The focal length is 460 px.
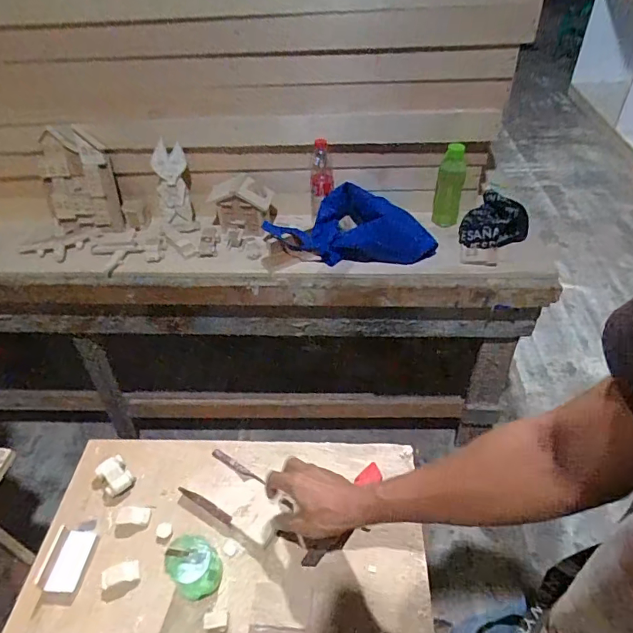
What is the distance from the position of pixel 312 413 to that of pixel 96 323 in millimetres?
693

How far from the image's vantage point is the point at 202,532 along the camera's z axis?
2.128 ft

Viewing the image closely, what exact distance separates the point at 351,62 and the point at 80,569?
102.0 cm

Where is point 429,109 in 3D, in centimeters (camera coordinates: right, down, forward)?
(26.9, -49.0, 109.6)

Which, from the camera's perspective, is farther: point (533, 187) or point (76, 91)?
point (533, 187)

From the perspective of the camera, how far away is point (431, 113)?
1.106 metres

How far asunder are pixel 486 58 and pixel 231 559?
107.4cm

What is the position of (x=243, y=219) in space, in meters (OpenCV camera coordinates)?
(-0.183, -0.242, 1.156)

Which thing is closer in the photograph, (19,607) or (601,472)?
(601,472)

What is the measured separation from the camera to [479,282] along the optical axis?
1073 mm

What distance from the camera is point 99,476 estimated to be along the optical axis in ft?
2.252

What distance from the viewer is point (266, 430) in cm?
165.5

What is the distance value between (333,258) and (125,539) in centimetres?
73.0

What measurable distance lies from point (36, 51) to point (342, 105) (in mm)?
723

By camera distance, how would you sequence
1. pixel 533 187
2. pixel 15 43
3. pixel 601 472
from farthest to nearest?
pixel 533 187
pixel 15 43
pixel 601 472

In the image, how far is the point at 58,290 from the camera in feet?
3.743

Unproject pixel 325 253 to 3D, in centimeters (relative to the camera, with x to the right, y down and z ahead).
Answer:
(2.1, -15.4, 112.3)

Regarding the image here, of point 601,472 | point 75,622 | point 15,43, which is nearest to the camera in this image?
point 601,472

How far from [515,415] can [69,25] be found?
1.684 m

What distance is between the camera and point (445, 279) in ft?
3.552

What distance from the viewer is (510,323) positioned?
3.767 feet

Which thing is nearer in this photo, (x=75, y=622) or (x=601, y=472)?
(x=601, y=472)

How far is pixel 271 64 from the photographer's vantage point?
102.1 cm
